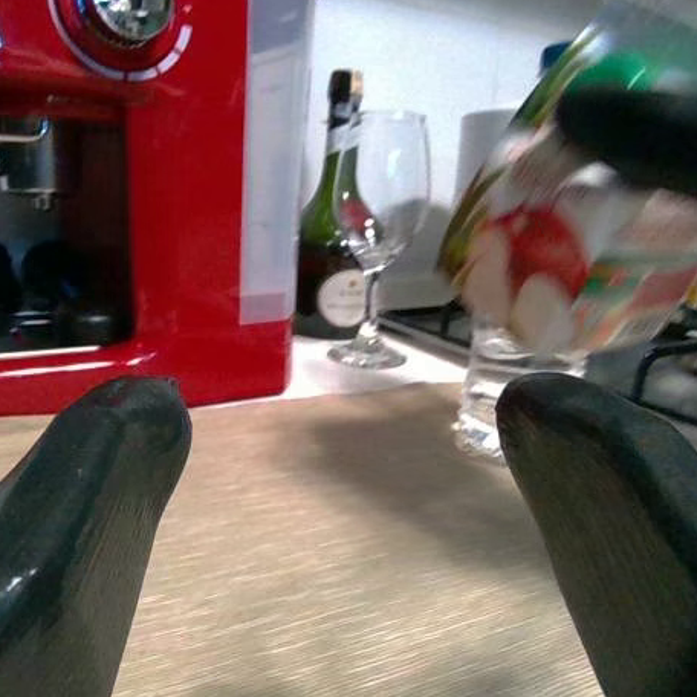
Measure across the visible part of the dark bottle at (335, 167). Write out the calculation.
True size ~ 23.0 cm
Edge pixels: (328, 338), (340, 71)
Size in the image = sqrt((340 - 328)**2 + (338 - 71)**2) = 267 px
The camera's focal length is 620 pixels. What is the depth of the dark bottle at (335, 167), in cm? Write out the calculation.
Distance from the camera = focal length * true size / size in the image = 620 * 23.0 / 267 = 53.4 cm
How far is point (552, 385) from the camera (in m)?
0.093
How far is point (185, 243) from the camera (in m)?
0.362
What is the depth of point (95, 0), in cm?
29.4
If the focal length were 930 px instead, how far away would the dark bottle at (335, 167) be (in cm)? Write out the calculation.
Distance from the camera = focal length * true size / size in the image = 930 * 23.0 / 267 = 80.1 cm
